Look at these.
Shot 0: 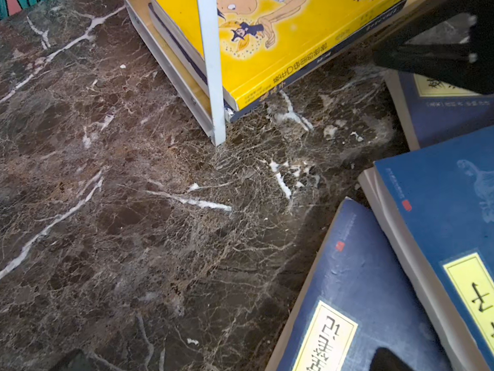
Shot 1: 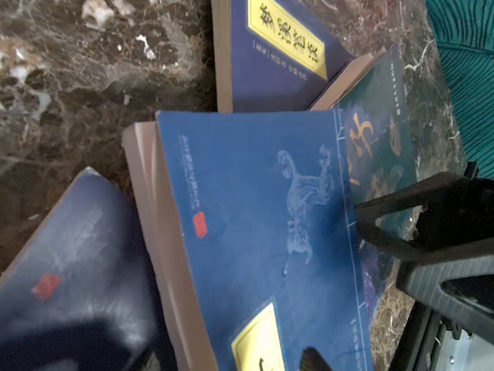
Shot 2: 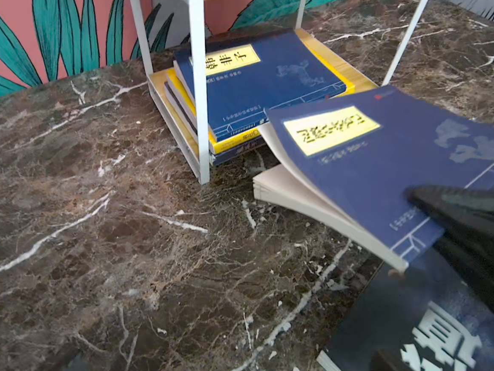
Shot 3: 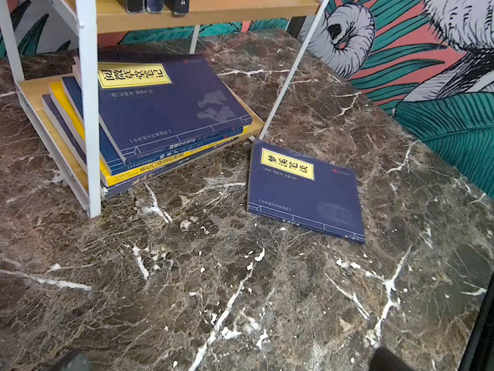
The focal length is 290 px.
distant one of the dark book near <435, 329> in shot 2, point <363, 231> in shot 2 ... The dark book near <435, 329> in shot 2
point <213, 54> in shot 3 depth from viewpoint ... 0.64 m
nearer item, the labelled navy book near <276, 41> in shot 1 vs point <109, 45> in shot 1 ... Point <109, 45> in shot 1
